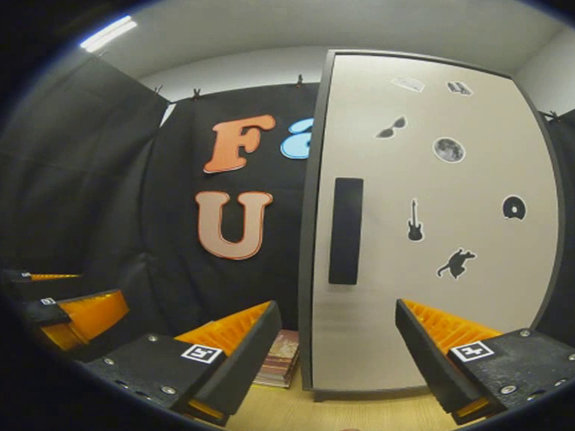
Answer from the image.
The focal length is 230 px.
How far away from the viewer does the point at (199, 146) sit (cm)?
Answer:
Approximately 95.7 cm
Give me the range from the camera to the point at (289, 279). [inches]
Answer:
Approximately 34.1 in
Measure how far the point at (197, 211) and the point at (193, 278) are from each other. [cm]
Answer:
Approximately 35.3 cm
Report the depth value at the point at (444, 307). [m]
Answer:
Approximately 0.237 m
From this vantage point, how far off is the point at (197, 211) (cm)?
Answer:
Approximately 98.7 cm
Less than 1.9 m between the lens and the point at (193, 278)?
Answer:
Yep
